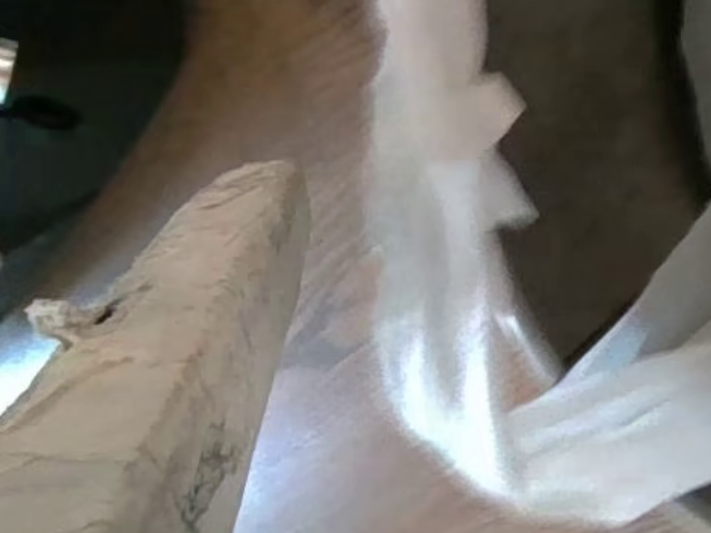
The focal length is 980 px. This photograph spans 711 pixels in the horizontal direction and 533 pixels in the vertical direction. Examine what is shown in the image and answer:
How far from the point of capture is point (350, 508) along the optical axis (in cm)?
69.2

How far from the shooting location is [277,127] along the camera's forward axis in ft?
2.047

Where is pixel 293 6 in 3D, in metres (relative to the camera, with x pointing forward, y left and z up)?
(0.589, 0.033, 0.150)

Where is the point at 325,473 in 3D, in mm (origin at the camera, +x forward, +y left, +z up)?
(695, 17, -141)

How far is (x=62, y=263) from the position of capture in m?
0.772

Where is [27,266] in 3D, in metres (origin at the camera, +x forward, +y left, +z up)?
(0.696, 0.202, 0.001)

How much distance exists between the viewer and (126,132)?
605 mm

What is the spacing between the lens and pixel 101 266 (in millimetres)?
760

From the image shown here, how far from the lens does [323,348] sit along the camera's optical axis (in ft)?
2.171

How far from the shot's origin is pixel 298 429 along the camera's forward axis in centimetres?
69.7

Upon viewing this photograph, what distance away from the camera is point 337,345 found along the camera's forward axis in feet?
2.145

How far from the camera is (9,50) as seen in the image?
412 mm
